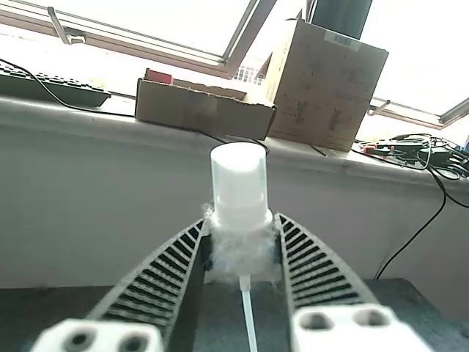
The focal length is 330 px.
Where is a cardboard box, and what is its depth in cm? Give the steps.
Position in the image: (323, 73)
Endpoints: (299, 141), (337, 34)
Span in the image = √((337 − 299)² + (141 − 34)²) = 114 px
True span ≈ 18.5 cm
Distance from the camera = focal length × true span / span in the image = 330 × 18.5 / 114 = 53.6 cm
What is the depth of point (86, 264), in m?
0.50
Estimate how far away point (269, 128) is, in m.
0.51
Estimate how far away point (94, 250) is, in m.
0.50
